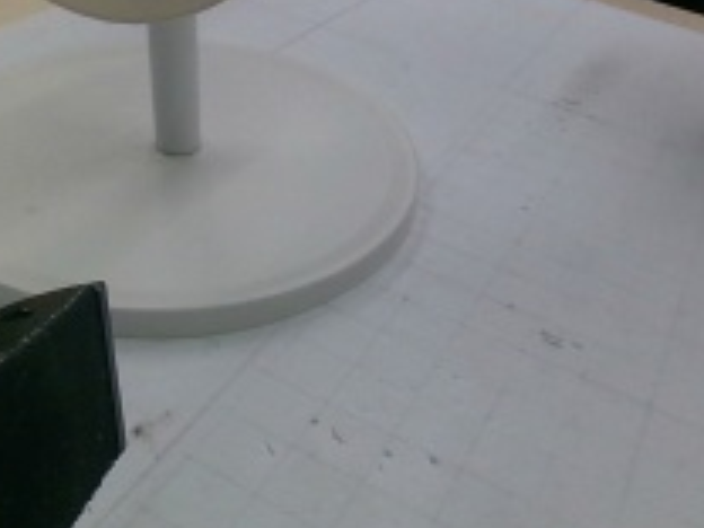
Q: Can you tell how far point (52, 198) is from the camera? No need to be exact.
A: ~11 in.
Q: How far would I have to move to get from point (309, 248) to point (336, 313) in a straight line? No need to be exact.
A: ~1 in.
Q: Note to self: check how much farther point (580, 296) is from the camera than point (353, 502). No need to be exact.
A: ~3 in.
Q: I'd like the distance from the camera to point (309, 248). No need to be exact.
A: ~11 in.
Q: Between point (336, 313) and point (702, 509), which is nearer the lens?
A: Point (702, 509).
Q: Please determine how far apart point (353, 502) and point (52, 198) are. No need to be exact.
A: ~6 in.
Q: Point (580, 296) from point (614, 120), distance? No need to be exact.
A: ~7 in.
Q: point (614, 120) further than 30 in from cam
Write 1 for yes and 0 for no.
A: 0
